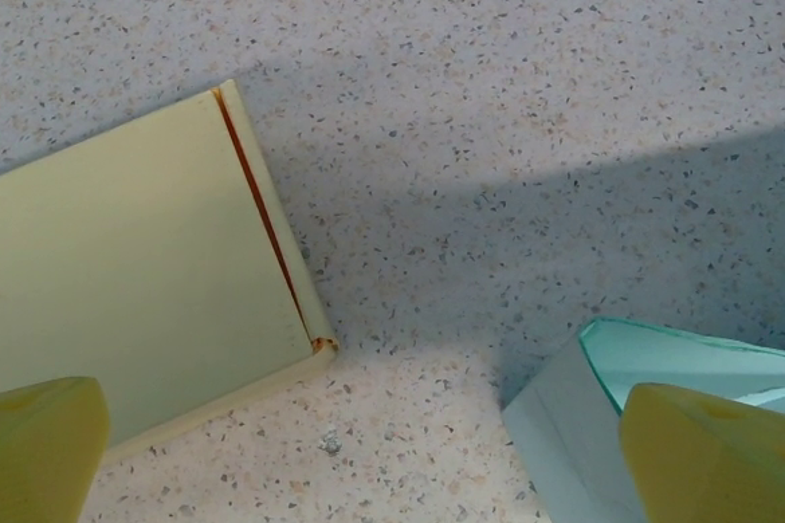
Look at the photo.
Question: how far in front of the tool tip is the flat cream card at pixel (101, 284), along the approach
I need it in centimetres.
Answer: 7.0 centimetres

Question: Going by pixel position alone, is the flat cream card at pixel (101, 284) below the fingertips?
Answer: Nope

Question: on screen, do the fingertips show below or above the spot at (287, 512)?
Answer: Above

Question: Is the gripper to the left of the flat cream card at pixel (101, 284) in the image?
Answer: Nope

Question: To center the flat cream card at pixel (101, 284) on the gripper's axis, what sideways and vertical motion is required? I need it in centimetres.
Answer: Left by 8.4 centimetres and down by 2.3 centimetres

